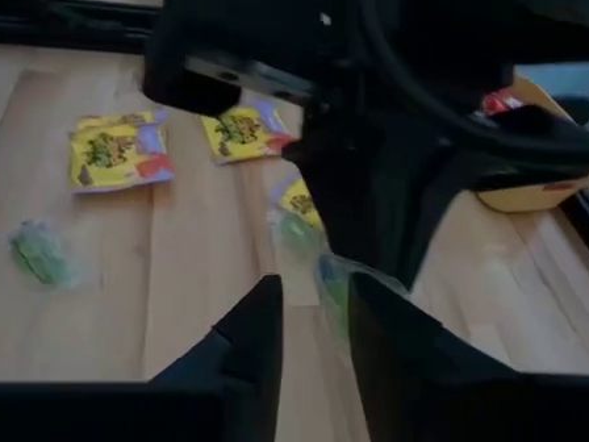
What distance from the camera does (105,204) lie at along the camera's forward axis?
0.322 m

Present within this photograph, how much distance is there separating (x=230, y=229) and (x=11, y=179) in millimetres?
176

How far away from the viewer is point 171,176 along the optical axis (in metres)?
0.331

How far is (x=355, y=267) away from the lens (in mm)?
159

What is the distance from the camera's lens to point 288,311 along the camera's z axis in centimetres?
30.0

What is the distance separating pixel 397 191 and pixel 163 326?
18.9cm

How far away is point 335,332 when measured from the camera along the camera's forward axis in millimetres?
298

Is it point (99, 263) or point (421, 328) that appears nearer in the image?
point (421, 328)

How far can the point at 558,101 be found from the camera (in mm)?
480

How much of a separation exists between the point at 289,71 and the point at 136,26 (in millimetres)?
410

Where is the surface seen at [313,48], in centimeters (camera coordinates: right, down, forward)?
(0.5, -4.8, 11.9)

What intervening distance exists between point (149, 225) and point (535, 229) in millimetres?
344

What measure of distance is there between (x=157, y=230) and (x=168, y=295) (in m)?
0.056

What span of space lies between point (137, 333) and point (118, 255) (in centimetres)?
6.2

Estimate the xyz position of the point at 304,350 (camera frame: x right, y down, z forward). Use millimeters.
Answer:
(6, 85, 284)

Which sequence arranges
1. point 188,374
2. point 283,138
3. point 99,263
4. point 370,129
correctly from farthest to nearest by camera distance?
point 283,138 → point 99,263 → point 370,129 → point 188,374

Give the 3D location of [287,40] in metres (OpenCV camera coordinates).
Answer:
(-0.002, -0.048, 0.114)

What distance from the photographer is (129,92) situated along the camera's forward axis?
41.1 centimetres

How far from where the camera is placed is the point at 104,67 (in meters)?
0.427

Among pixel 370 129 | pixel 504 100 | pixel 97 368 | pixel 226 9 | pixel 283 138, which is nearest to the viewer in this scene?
pixel 226 9

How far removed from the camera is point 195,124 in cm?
40.1

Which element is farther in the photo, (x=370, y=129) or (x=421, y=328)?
(x=370, y=129)

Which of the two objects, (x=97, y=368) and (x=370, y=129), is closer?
(x=370, y=129)
